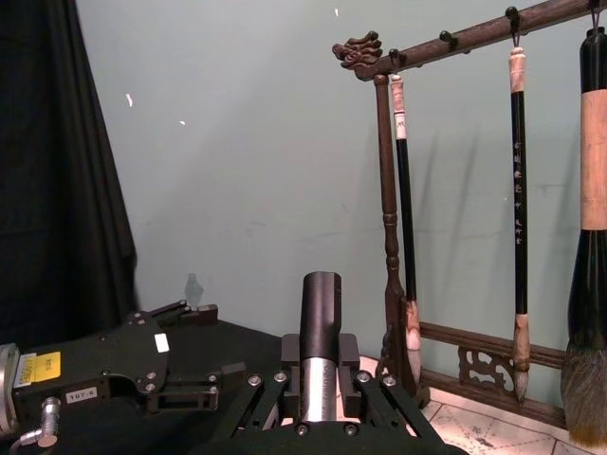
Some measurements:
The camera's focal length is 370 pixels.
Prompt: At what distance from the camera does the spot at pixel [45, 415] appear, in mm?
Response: Close to 226 mm.

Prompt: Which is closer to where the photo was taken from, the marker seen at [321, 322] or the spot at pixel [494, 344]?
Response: Closer: the marker seen at [321, 322]

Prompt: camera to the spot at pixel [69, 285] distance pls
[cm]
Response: Roughly 79.1 cm.

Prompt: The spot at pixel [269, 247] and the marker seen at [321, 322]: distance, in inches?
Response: Straight line: 16.7 in.

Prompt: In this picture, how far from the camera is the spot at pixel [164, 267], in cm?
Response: About 78.8 cm from the camera.

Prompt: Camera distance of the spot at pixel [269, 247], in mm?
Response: The spot at pixel [269, 247] sits about 585 mm away.

